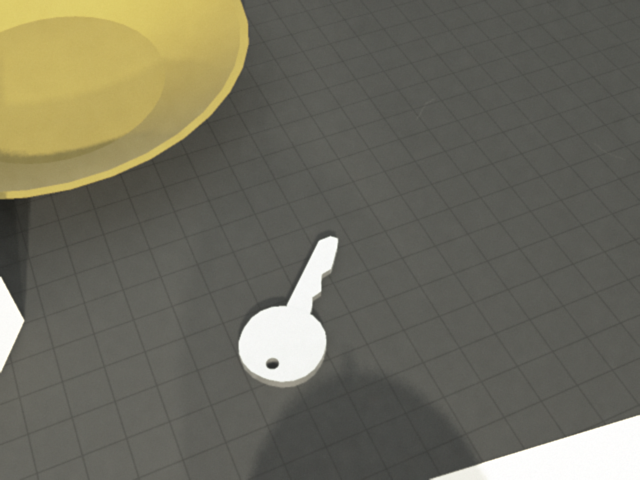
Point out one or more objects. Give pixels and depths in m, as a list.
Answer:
- key [290,329]: 0.235 m

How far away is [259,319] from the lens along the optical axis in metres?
0.237

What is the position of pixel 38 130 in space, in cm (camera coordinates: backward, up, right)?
(-28.8, 4.0, -10.2)

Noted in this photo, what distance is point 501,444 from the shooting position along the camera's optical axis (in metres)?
0.216

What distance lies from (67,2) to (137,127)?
0.083 meters

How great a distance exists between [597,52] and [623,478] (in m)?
0.181

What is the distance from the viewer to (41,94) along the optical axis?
30.0 centimetres

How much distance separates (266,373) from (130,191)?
0.089m

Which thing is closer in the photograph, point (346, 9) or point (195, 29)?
point (195, 29)

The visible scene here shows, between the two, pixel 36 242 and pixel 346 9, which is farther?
pixel 346 9

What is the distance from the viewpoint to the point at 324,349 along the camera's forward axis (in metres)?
0.231

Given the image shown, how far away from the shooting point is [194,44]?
1.008 ft

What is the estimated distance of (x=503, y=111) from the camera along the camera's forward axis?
0.299 m

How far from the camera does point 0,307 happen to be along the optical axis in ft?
0.738

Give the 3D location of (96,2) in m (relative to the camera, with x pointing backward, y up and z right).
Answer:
(-0.331, 0.099, -0.093)

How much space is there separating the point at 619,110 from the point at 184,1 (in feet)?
0.574

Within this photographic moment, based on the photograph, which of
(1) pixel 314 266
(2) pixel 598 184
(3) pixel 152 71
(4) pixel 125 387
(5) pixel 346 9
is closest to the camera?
(4) pixel 125 387

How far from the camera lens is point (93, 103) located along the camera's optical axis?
0.297 meters
